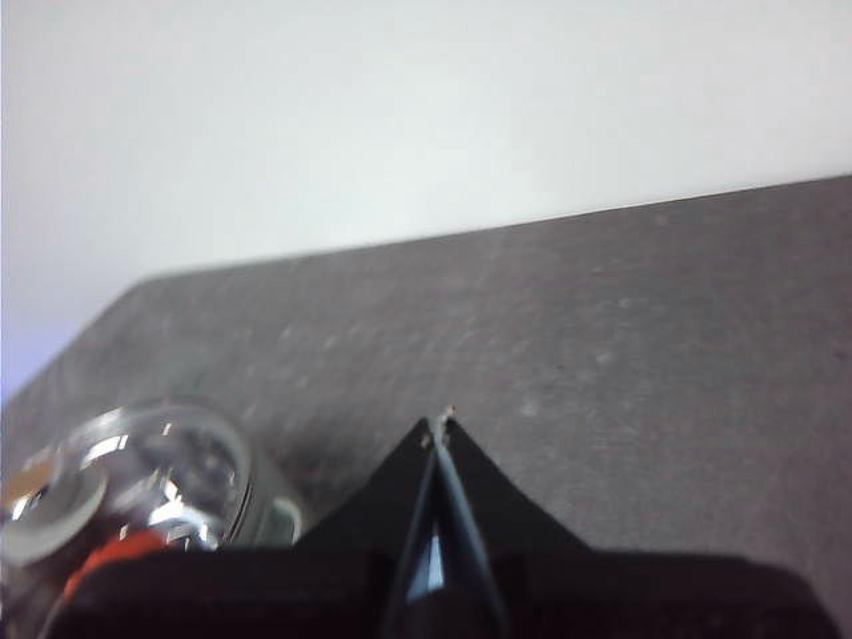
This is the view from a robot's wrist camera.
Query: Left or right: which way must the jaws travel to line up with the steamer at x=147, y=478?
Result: left
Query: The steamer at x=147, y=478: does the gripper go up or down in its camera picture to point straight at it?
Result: down
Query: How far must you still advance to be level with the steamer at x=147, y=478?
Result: 29.7 cm
